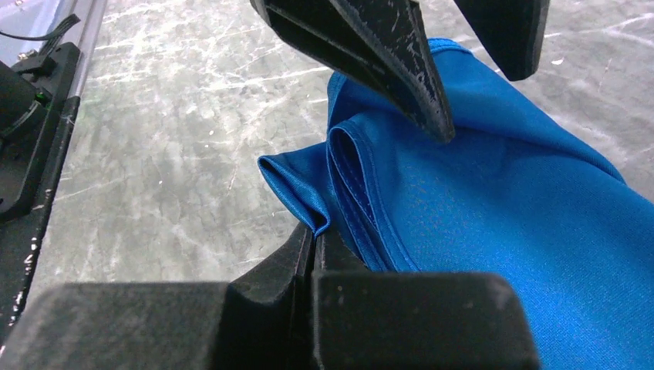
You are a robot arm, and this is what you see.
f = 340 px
Operator: farther from camera: the surface at x=298, y=193 than the surface at x=584, y=90?
Robot: No.
Operator: farther from camera: the surface at x=407, y=132 than the surface at x=140, y=76?
Robot: No.
Operator: What's the z-distance of the surface at x=595, y=186 from the camera?
Robot: 12.9 cm.
Operator: Distance of the surface at x=339, y=169 from the lens?
Robot: 15.2 cm.
Operator: please estimate depth for the surface at x=398, y=266
Robot: 13.3 cm.
Operator: Checking: how far is the surface at x=339, y=169 from the surface at x=407, y=132?
Robot: 3.8 cm.
Operator: Distance, the surface at x=140, y=76 to the surface at x=595, y=186?
Robot: 31.9 cm.
